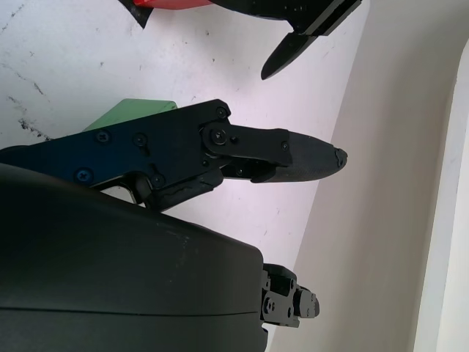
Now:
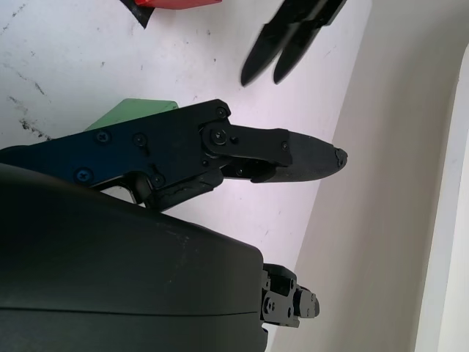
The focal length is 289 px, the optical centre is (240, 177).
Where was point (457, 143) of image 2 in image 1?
[456, 142]
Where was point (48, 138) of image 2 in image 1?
[47, 138]
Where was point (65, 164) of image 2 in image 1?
on the gripper
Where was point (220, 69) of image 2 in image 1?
[218, 69]
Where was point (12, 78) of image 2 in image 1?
[11, 78]
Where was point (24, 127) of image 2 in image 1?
[23, 127]
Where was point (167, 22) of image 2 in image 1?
[166, 22]
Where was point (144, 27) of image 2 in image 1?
[143, 27]
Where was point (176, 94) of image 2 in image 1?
[175, 94]
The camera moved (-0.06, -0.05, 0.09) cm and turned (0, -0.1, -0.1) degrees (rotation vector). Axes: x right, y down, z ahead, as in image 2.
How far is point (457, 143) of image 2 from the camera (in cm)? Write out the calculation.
Same point in image 1: (456, 142)
Lens distortion: small
Corrected for the turn = (456, 142) rotated by (0, 0.1, 0.1) degrees = (457, 142)
Parallax in y = 142 - 143 = -1 px, too small to triangulate
Depth by eye ≈ 69.5 cm
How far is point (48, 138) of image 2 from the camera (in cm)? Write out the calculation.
Same point in image 1: (47, 138)
Lens distortion: small
Corrected for the turn = (47, 138) rotated by (0, 0.1, 0.1) degrees = (48, 138)
Parallax in x = 48 - 48 = 0 px, too small to triangulate
Depth by eye ≈ 17.6 cm
